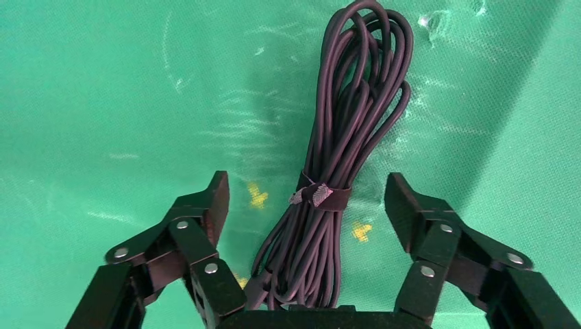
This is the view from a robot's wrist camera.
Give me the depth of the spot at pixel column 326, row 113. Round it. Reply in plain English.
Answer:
The spot at pixel column 326, row 113 has a depth from the camera of 13 cm.
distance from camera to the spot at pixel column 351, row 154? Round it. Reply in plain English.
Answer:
By my estimate, the spot at pixel column 351, row 154 is 13 cm from the camera.
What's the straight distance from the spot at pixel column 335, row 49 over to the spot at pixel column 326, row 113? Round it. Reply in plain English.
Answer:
Taking depth into account, the spot at pixel column 335, row 49 and the spot at pixel column 326, row 113 are 3 cm apart.
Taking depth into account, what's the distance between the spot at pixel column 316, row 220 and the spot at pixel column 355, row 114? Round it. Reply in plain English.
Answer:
The real-world distance between the spot at pixel column 316, row 220 and the spot at pixel column 355, row 114 is approximately 5 cm.
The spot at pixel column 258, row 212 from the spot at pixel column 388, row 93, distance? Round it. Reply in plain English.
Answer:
The spot at pixel column 388, row 93 lies at a distance from the spot at pixel column 258, row 212 of about 9 cm.
